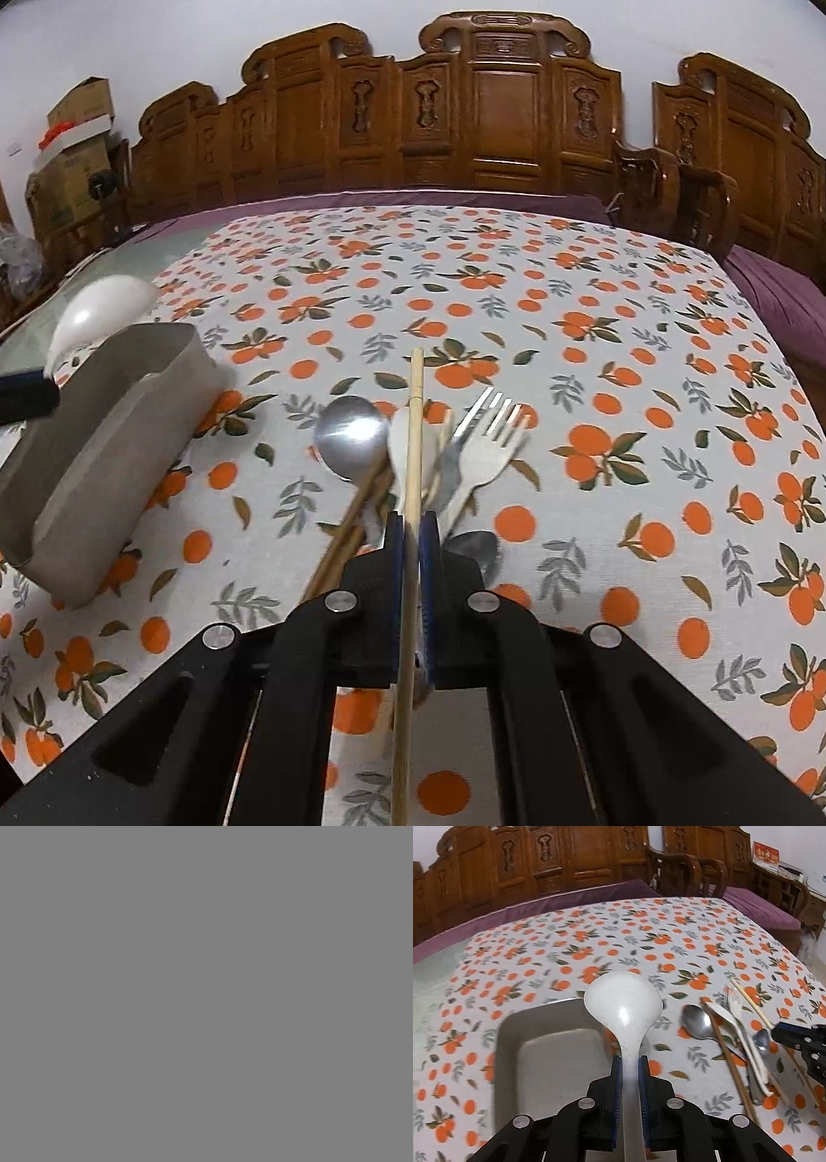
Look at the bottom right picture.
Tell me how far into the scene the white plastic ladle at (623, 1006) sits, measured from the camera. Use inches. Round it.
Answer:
about 6 in
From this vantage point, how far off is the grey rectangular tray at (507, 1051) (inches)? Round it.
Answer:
about 9 in
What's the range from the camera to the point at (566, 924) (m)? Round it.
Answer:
about 0.50 m
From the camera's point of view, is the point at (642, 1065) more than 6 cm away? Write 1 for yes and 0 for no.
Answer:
1
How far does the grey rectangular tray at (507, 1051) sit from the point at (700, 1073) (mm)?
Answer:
about 227 mm
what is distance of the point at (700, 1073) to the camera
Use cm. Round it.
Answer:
about 22 cm
